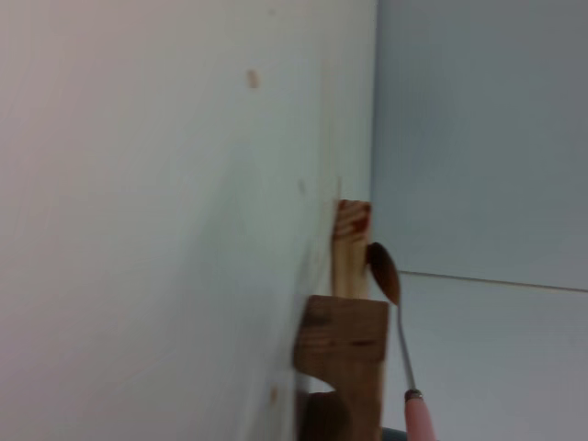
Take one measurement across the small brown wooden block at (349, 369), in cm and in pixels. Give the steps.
True span ≈ 2.8 cm
Edges: (295, 366), (382, 371)
Span in the image = sqrt((382 - 295)^2 + (371 - 366)^2) = 87 px
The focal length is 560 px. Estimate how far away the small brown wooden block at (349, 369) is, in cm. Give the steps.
Depth = focal length * true span / span in the image = 560 * 2.8 / 87 = 18.0 cm
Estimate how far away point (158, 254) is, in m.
0.081
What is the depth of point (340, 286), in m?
0.266
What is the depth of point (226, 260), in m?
0.110
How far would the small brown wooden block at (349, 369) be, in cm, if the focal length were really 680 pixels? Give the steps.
Depth = focal length * true span / span in the image = 680 * 2.8 / 87 = 21.9 cm
